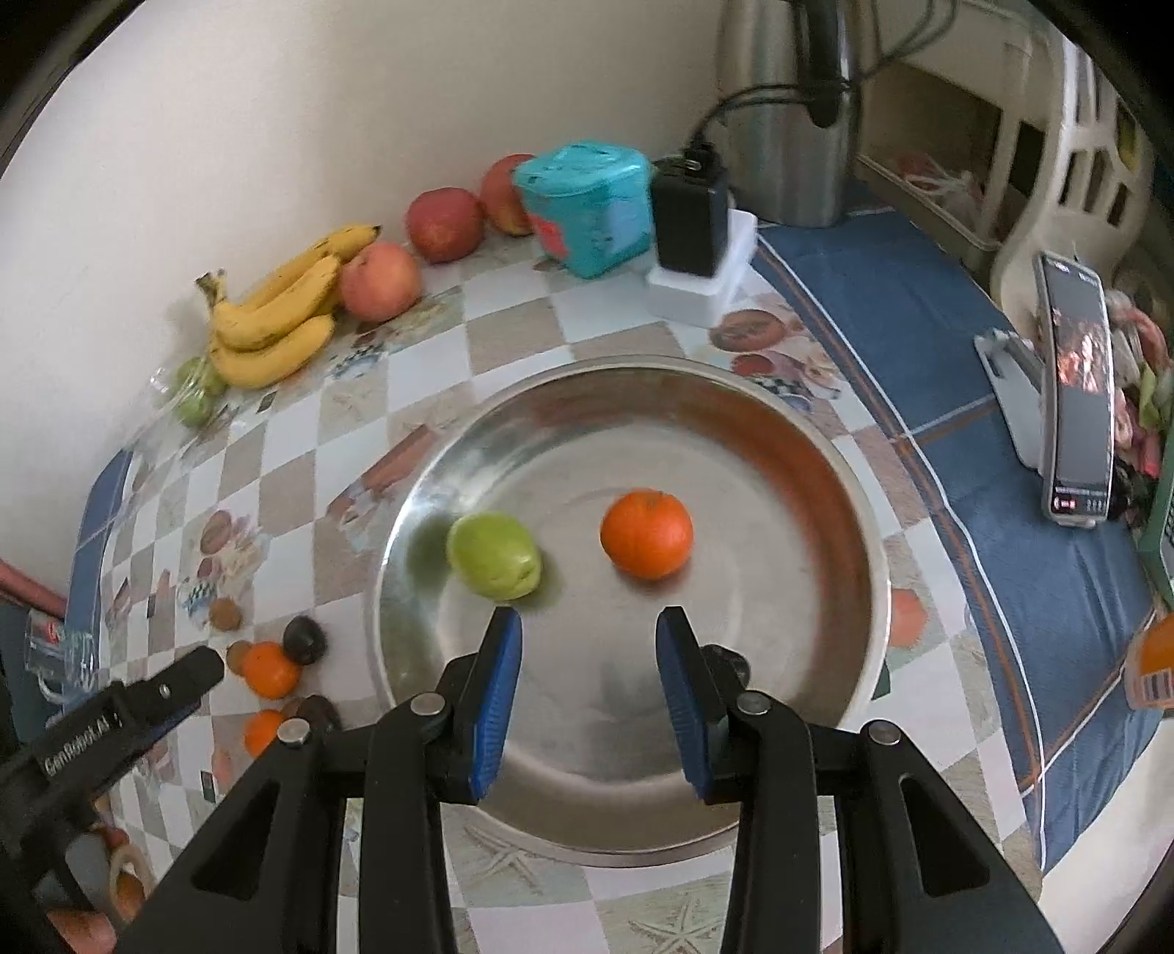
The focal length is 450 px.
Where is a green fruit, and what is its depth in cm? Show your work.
Pixel: (494, 555)
Edge pixels: (469, 514), (518, 599)
Size in pixels = √((518 - 469)² + (599 - 514)²) = 98 px
Real size ≈ 4.5 cm
Distance from the camera = focal length × real size / size in pixels = 450 × 4.5 / 98 = 20.7 cm
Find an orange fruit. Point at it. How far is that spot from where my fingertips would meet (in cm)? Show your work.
Where the fingertips would meet: pixel (588, 628), depth ≈ 12.9 cm
Orange fruit: pixel (646, 534), depth ≈ 18.7 cm
Ahead = object depth - fingertip depth = 18.7 - 12.9 = 5.8 cm
Right of the fingertips ≈ 2.5 cm
Down from the fingertips ≈ -2.4 cm
Straight-line distance = √(ahead² + right² + down²) = √(5.8² + 2.5² + (-2.4)²) = 6.8 cm
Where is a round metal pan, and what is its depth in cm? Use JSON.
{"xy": [771, 456], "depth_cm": 20.4}
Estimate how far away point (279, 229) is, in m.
0.33
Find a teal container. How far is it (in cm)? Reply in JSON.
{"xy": [588, 206], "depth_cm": 25.1}
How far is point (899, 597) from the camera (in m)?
0.18
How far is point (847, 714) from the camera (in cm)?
13.6
